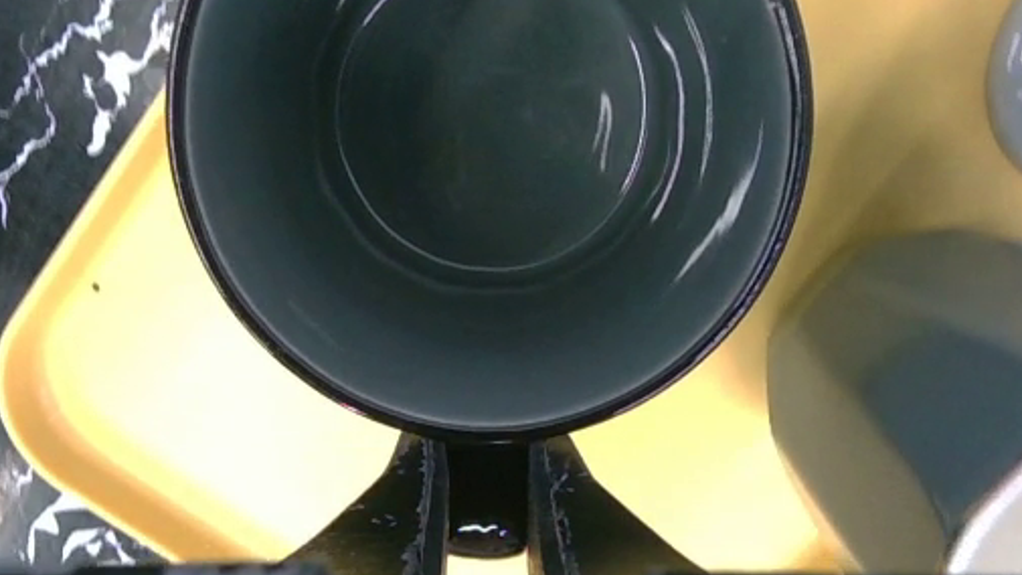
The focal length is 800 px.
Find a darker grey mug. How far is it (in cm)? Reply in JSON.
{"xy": [490, 106], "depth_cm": 14.0}
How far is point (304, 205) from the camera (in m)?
0.130
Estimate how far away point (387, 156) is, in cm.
14.1
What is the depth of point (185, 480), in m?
0.226
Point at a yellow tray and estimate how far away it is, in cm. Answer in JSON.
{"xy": [140, 397], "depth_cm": 21.8}
